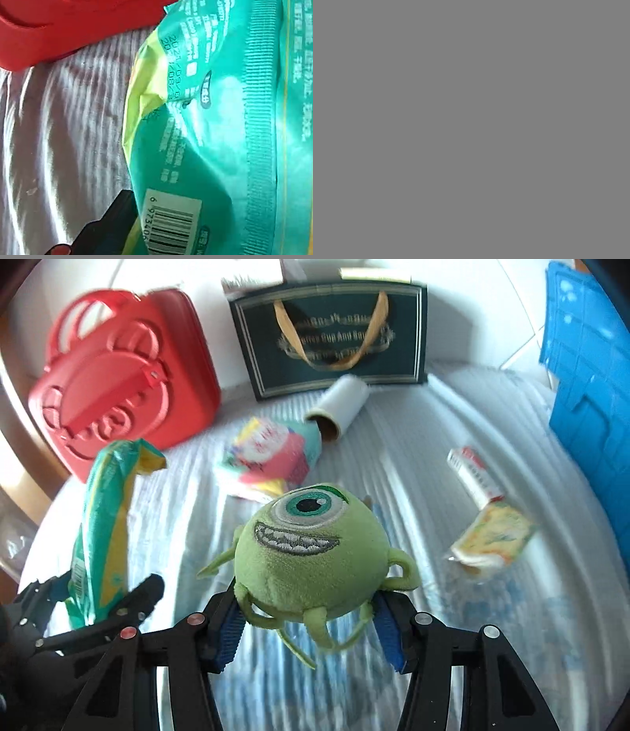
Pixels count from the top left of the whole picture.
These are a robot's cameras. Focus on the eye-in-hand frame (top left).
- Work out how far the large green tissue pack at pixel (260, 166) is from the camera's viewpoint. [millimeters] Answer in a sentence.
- The distance from the camera to the large green tissue pack at pixel (260, 166) is 75mm.
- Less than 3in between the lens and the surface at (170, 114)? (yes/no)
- No.
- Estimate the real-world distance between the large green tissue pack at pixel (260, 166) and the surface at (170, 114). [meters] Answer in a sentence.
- From the large green tissue pack at pixel (260, 166) to the surface at (170, 114) it is 0.037m.
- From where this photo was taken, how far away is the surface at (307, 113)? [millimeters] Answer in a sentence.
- Relative to the camera, the surface at (307, 113) sits at a depth of 65mm.
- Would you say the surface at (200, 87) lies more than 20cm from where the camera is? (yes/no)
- No.
